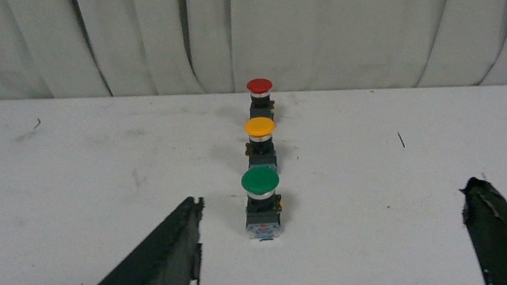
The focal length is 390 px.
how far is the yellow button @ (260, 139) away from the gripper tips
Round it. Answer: 38 cm
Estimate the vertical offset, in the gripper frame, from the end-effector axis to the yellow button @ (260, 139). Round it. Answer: down: 20 cm
